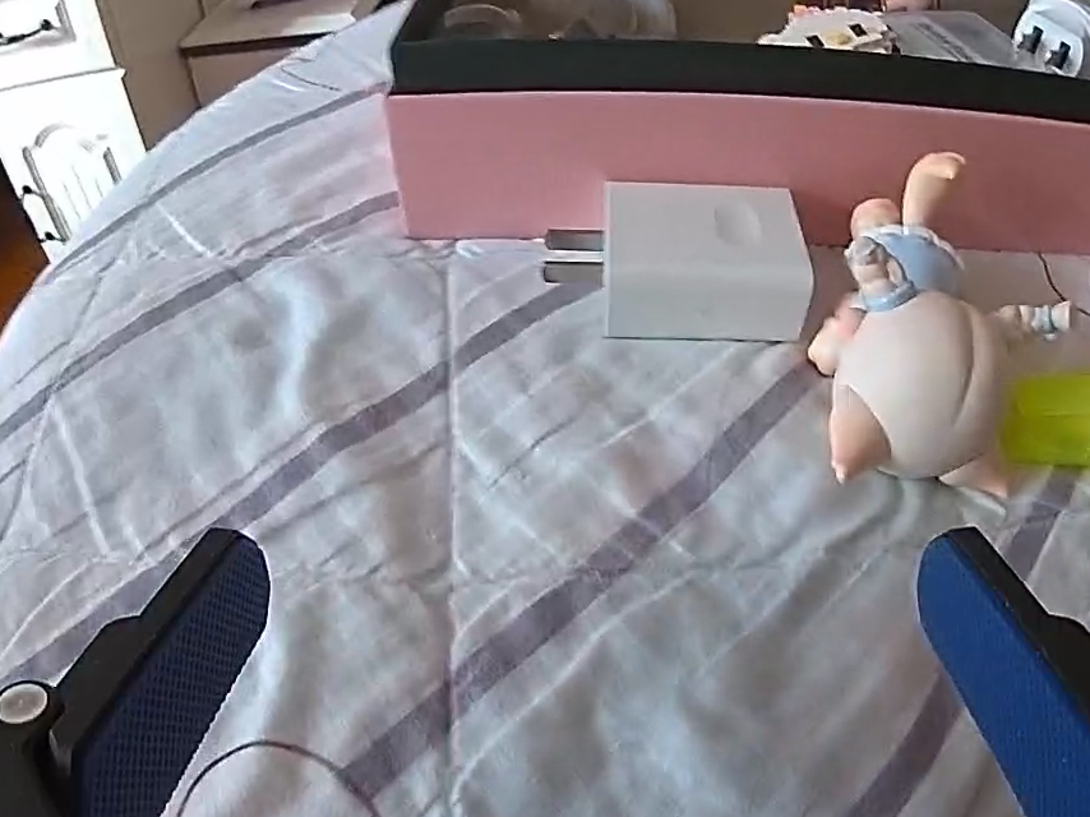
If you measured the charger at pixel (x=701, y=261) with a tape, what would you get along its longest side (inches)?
I'd guess 2.8in.
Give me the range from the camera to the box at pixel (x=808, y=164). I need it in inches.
7.9in, roughly.
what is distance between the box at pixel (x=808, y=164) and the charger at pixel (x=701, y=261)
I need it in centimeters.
I'd say 4.6cm.
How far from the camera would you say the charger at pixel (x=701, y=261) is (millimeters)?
Maybe 183mm.
